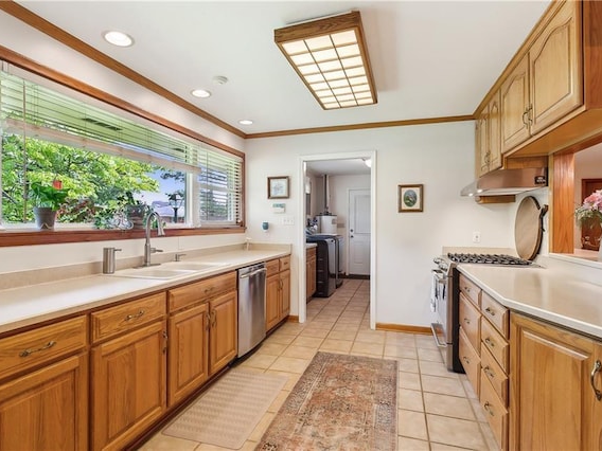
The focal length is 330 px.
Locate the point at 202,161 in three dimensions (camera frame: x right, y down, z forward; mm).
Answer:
(-1056, -688, 3488)

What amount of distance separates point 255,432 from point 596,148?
14.8ft

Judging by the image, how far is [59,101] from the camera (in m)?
1.98

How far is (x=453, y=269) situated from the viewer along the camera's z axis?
2.81 metres

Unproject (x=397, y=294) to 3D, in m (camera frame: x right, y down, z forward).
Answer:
(1.10, 0.79, 3.81)

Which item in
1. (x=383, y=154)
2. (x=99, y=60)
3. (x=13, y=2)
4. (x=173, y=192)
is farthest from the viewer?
(x=383, y=154)

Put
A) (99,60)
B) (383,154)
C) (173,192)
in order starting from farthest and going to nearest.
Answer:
(383,154)
(173,192)
(99,60)

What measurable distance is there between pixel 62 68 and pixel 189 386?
2165mm

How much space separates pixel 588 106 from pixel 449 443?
187 centimetres

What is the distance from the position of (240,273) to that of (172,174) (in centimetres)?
117

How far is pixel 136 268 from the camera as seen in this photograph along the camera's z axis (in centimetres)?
244

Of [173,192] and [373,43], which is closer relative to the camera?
[373,43]

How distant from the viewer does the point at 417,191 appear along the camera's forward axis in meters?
3.73

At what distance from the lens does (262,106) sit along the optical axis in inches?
128

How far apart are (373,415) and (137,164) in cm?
256

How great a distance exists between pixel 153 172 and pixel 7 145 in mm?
1148

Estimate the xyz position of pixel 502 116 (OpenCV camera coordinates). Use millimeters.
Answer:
(1545, -835, 2606)

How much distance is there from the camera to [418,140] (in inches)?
147

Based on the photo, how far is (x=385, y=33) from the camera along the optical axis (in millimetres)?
2022

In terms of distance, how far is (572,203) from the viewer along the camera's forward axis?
8.21 feet

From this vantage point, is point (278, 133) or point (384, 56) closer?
point (384, 56)

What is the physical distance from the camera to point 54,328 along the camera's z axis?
1288mm
